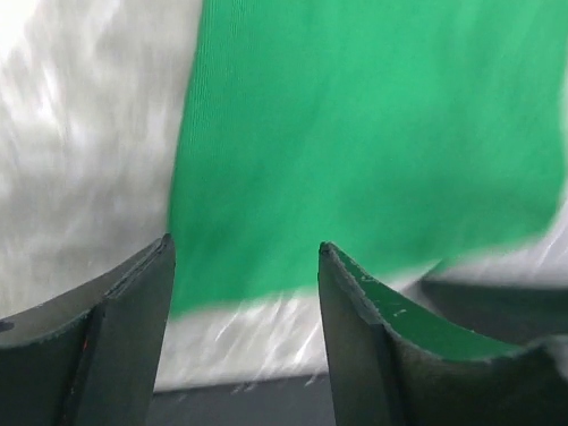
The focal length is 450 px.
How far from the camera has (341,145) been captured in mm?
298

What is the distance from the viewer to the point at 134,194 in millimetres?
234

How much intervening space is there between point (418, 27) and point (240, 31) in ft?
0.451

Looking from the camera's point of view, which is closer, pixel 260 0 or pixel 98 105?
pixel 98 105

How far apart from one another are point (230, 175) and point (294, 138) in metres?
0.048

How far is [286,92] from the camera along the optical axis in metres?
0.266

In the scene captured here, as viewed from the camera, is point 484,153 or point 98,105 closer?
point 98,105

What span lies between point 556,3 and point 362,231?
0.903 feet

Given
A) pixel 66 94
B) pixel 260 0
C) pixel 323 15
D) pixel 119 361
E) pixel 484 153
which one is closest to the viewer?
pixel 119 361

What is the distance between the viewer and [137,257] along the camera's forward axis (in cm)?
12.4

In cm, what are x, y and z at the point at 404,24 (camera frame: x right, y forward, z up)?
(8.2, 30.0, 12.9)

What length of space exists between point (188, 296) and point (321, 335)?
0.117 meters

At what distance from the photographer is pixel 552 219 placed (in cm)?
47.4

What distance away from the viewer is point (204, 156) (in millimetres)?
250

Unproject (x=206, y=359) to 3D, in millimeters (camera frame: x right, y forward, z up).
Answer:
(-50, 286, -94)

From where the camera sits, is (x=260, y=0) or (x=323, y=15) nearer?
(x=260, y=0)

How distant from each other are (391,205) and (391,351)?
10.99 inches

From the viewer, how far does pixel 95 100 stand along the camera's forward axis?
0.696 ft

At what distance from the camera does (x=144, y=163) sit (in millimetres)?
233

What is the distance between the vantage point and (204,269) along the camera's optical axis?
10.55 inches

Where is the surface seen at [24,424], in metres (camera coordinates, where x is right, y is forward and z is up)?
(-0.036, 0.061, -0.030)

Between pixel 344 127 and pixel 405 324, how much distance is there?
226 millimetres

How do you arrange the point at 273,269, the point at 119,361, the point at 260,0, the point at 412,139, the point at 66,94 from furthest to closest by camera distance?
the point at 412,139 > the point at 273,269 > the point at 260,0 > the point at 66,94 > the point at 119,361
